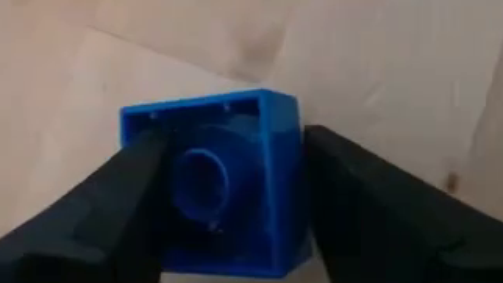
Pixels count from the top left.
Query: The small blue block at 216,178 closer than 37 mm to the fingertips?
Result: yes
